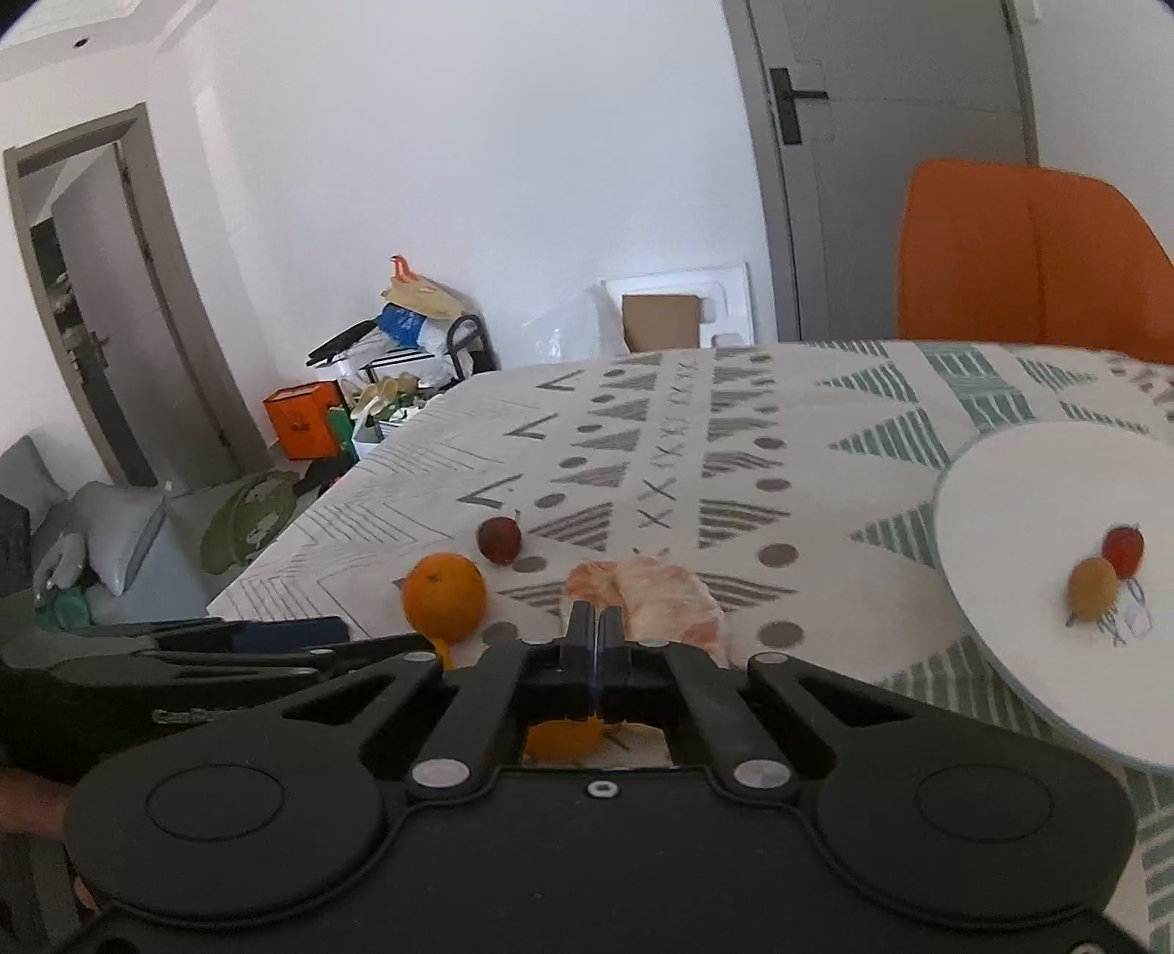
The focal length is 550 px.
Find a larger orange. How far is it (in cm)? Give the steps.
Location: (442, 594)
Endpoints: (443, 552), (443, 641)
Span in the image = 641 - 552 = 89 px
Real span ~ 4.2 cm
Depth = focal length * real span / span in the image = 550 * 4.2 / 89 = 26.0 cm
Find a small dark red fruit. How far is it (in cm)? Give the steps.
Location: (499, 538)
Endpoints: (499, 516), (499, 564)
Span in the image = 564 - 516 = 48 px
Real span ~ 2.5 cm
Depth = focal length * real span / span in the image = 550 * 2.5 / 48 = 28.6 cm
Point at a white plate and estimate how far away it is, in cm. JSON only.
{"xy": [1029, 501], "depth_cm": 20.9}
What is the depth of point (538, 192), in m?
1.556
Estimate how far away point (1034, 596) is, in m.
0.179
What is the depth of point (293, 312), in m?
2.076
